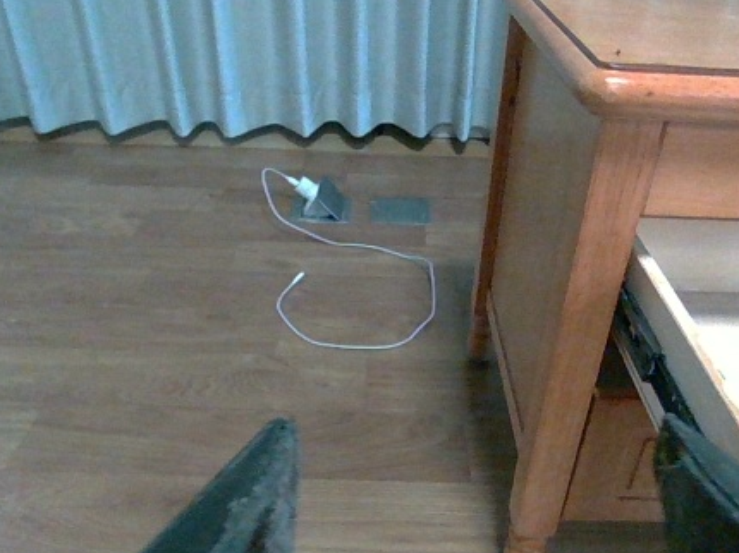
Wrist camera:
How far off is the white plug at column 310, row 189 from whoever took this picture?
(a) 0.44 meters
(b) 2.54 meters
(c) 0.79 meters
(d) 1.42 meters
d
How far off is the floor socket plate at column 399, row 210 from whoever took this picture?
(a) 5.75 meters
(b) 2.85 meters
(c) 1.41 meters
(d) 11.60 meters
c
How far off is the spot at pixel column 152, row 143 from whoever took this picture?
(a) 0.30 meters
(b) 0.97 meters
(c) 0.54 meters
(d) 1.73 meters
d
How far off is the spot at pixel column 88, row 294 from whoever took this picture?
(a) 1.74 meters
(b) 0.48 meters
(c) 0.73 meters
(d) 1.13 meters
d
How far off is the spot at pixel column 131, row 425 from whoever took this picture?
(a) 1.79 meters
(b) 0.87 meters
b
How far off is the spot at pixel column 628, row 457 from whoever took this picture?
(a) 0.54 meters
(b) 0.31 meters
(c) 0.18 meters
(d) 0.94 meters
a
